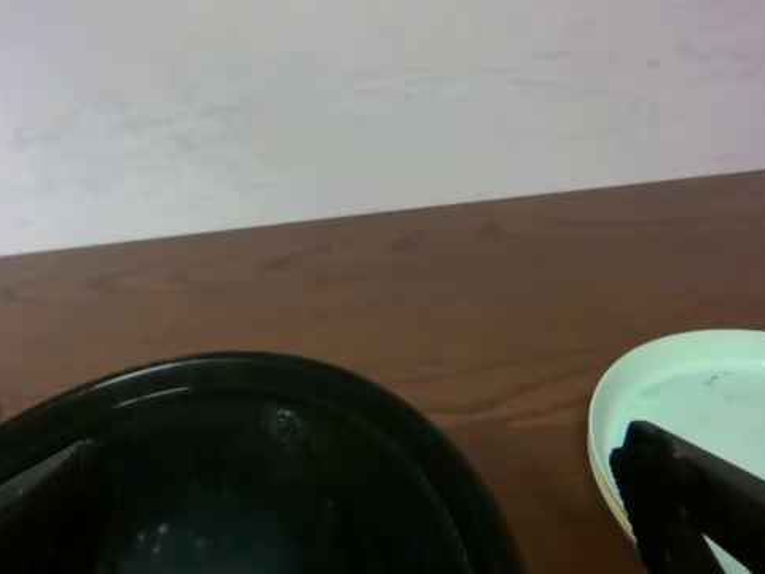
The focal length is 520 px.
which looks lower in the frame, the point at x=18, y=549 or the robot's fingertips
the point at x=18, y=549
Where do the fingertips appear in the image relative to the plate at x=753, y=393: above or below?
below
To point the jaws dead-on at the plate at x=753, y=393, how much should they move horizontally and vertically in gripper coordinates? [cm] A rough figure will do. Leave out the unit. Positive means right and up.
23, -11
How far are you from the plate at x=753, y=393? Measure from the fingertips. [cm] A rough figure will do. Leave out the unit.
30
